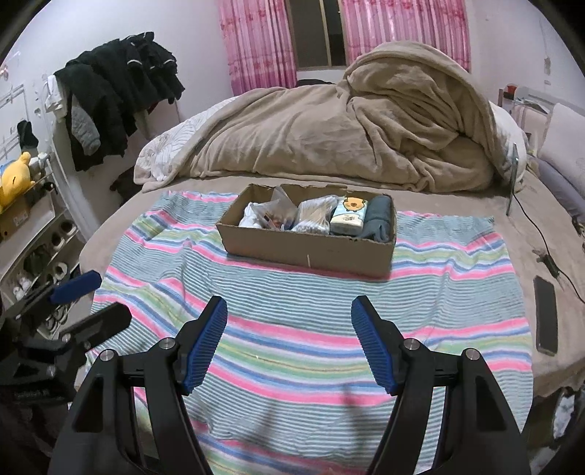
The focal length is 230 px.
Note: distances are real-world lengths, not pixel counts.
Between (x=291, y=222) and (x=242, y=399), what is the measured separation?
26.4 cm

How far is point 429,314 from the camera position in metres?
0.22

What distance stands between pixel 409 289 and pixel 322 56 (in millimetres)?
3053

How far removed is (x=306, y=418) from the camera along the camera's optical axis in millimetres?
177

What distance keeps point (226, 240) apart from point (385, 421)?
320 millimetres

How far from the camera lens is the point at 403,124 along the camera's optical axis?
1.467 feet

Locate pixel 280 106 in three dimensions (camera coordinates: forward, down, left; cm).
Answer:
(66.1, -44.5, 2.6)

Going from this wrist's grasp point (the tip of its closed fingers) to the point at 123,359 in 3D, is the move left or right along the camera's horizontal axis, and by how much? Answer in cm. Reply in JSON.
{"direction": "left", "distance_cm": 6.7}

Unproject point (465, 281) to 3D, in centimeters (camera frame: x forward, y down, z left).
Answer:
(25.8, 6.2, -26.6)

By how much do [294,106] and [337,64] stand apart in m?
2.40

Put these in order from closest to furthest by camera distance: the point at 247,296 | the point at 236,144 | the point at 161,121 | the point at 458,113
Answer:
1. the point at 247,296
2. the point at 458,113
3. the point at 236,144
4. the point at 161,121

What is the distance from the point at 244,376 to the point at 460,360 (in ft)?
0.79

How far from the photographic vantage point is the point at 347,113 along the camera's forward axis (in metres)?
0.51

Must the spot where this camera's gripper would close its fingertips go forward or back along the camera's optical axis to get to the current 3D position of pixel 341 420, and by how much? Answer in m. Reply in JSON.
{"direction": "forward", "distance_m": 0.034}

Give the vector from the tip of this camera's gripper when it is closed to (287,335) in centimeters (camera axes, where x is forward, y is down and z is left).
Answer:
(13.4, 8.3, 0.2)

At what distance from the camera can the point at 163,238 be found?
1.431 ft

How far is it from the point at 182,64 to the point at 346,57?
1.92 m

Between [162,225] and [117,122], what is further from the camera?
[117,122]

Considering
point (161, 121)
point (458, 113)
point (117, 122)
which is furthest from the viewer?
point (161, 121)

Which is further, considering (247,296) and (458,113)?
(458,113)

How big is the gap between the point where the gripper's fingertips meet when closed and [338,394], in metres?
0.14

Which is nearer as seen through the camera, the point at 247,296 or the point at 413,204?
the point at 247,296

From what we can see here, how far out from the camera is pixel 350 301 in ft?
0.89

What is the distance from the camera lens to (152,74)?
3.715 feet

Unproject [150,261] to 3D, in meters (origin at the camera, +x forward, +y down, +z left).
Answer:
(0.386, 0.042, 0.275)

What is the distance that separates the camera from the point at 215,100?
2384 millimetres

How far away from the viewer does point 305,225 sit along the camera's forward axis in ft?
1.02
